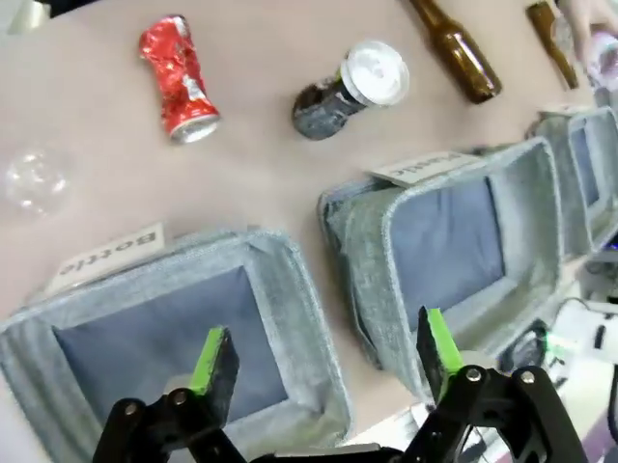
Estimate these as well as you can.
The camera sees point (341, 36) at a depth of 15 inches.
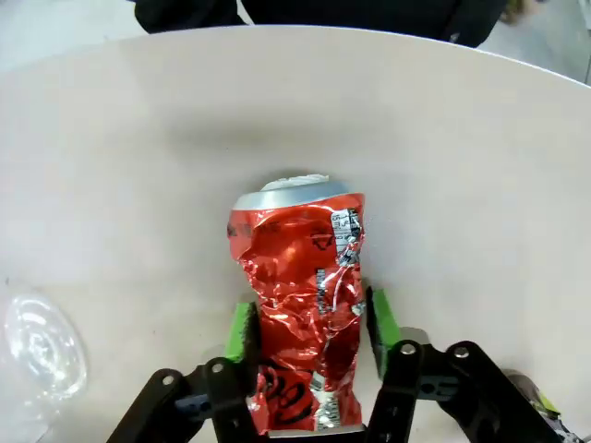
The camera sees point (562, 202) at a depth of 6 inches.
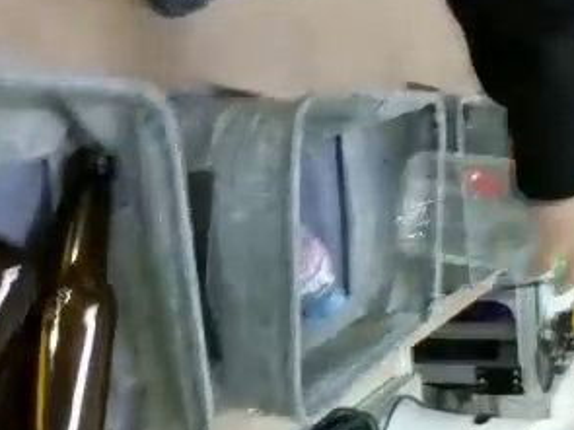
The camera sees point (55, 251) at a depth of 15 inches.
